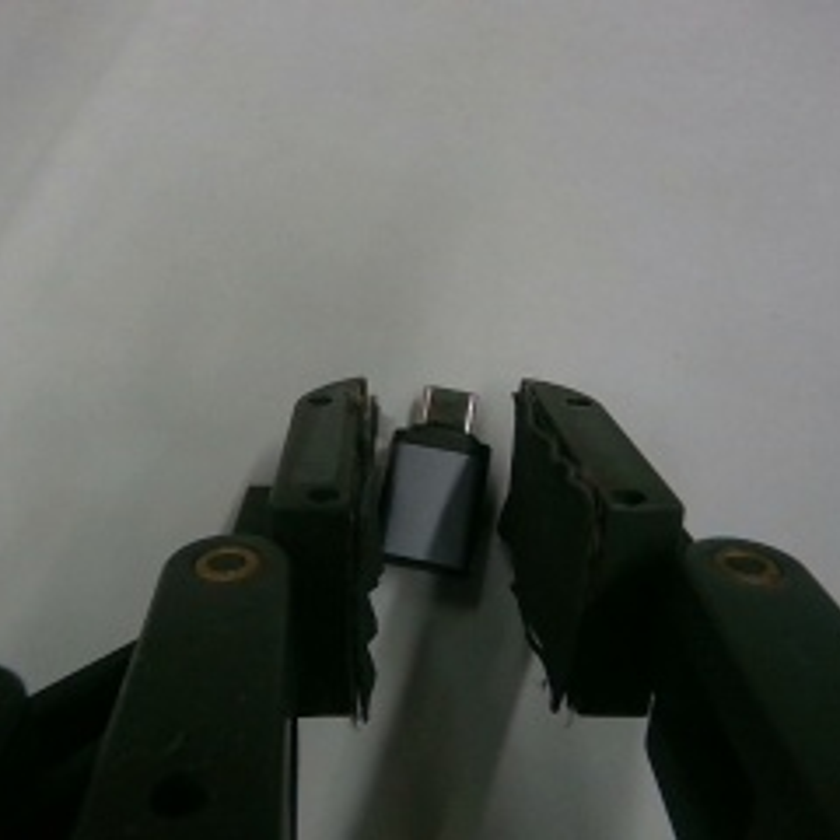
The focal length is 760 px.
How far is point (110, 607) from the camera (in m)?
0.107
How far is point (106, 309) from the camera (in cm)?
12.3
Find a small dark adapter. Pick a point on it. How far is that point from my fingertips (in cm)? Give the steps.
Where the fingertips would meet: at (435, 471), depth ~ 11.4 cm
Small dark adapter: at (439, 456), depth ~ 10.2 cm
Ahead = object depth - fingertip depth = 10.2 - 11.4 = -1.2 cm
Right of the fingertips ~ 0.0 cm
Down from the fingertips ~ -0.3 cm
Straight-line distance = sqrt(ahead**2 + right**2 + down**2) = sqrt((-1.2)**2 + 0.0**2 + (-0.3)**2) = 1.2 cm
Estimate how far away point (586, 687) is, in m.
0.077
